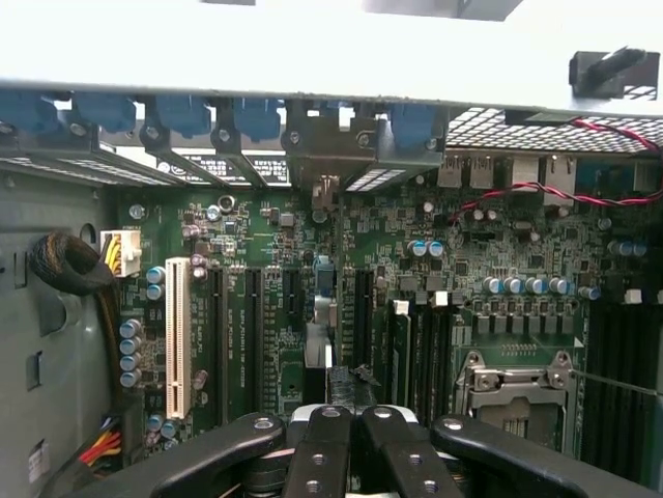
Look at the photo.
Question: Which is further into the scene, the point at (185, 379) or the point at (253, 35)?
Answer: point at (185, 379)

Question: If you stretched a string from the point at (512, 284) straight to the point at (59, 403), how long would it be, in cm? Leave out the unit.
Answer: 23.8

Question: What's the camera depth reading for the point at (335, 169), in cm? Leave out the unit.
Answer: 14.0

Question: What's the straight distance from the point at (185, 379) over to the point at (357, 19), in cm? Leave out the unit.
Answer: 20.0

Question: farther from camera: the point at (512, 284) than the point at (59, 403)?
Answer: Yep.

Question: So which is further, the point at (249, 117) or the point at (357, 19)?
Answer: point at (249, 117)

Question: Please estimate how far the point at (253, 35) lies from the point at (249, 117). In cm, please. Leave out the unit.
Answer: 3.1

